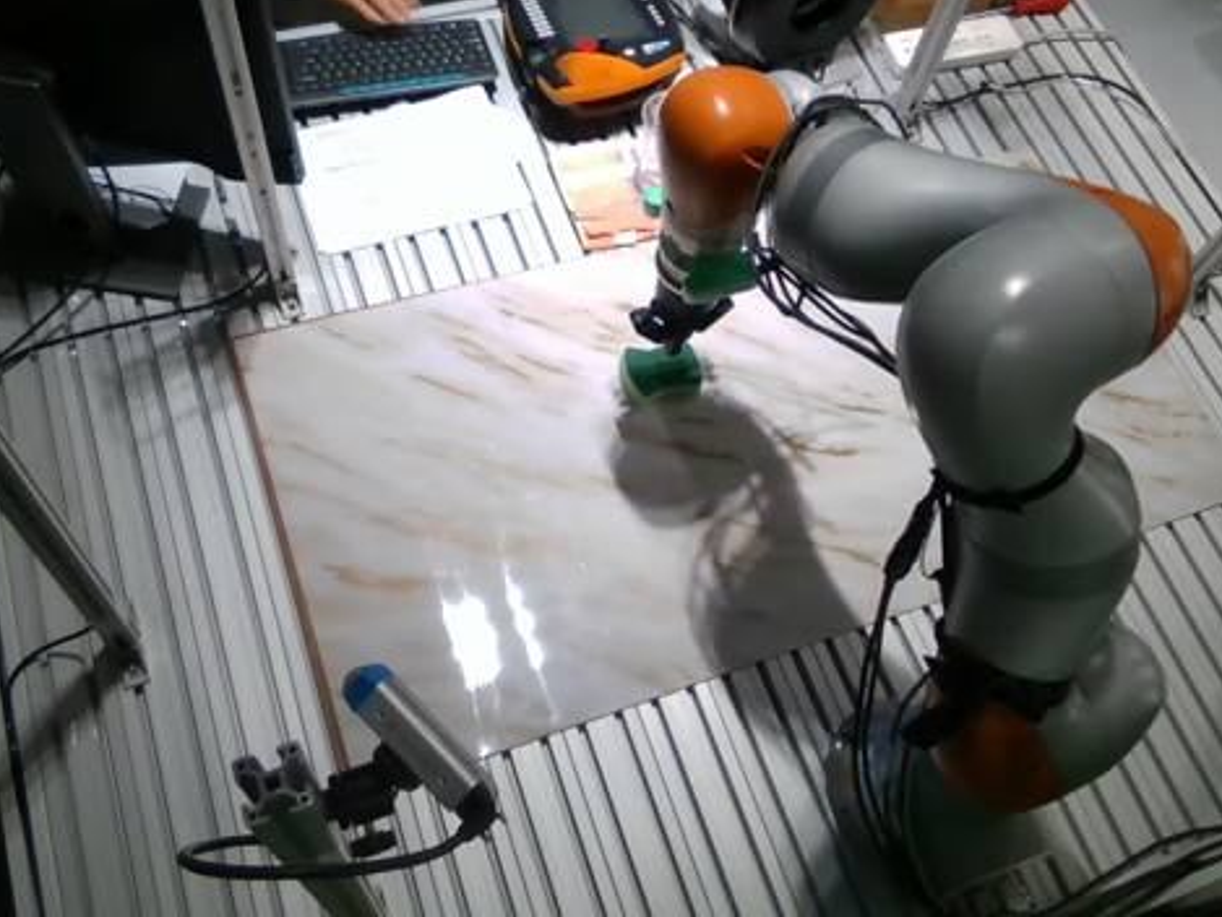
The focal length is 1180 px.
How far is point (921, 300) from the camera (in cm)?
80.3
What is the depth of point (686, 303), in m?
1.30
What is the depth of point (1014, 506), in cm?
84.6
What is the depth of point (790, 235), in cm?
96.3
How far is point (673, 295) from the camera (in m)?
1.30
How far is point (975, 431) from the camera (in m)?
0.80
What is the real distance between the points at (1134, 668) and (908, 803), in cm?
28.1
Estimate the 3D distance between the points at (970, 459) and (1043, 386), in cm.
7.5
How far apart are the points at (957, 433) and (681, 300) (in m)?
0.54
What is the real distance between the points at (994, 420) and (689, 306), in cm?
56.0
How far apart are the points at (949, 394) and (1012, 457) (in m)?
0.07
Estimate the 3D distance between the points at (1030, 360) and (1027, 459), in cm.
7.9
